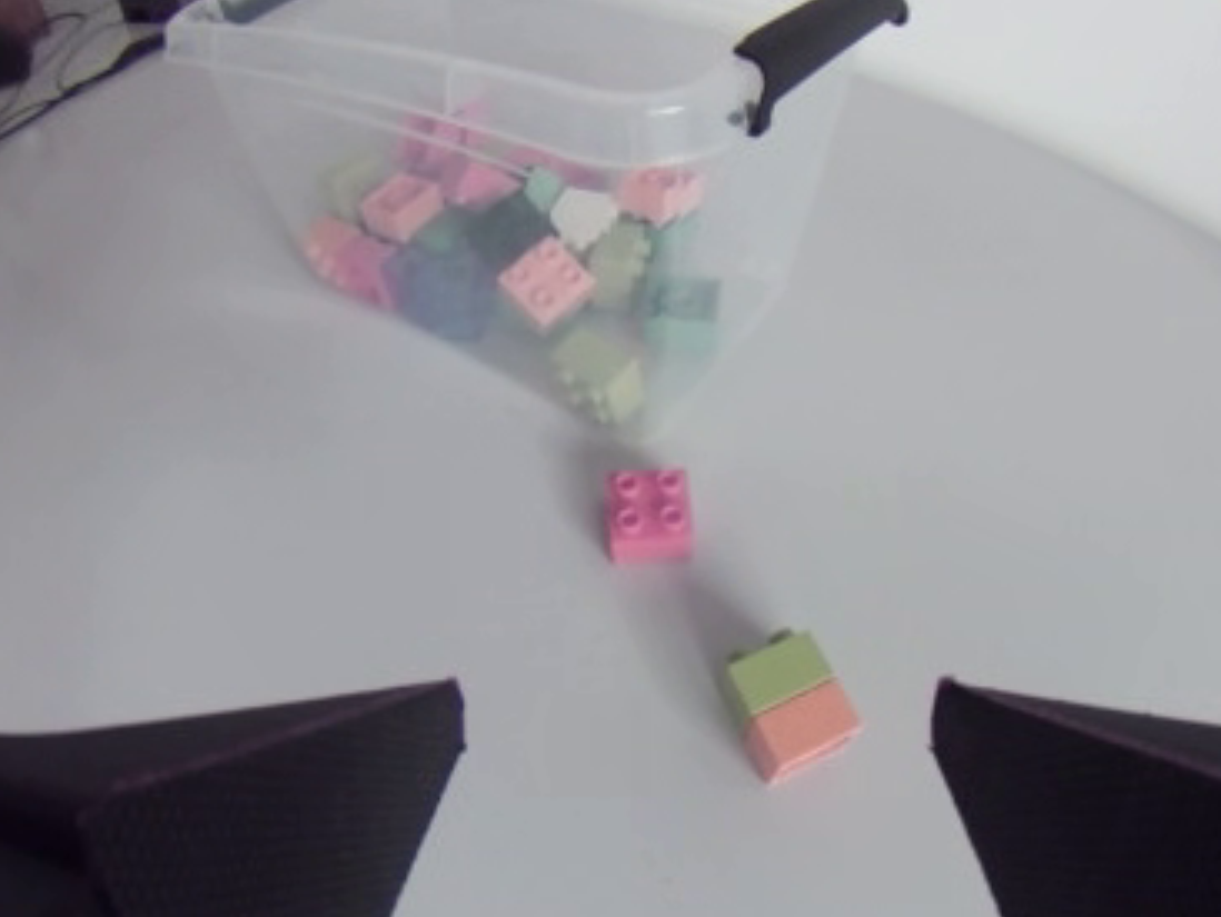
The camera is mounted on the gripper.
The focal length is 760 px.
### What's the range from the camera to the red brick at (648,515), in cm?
approx. 28.7 cm

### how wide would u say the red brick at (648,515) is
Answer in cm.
approx. 3.1 cm

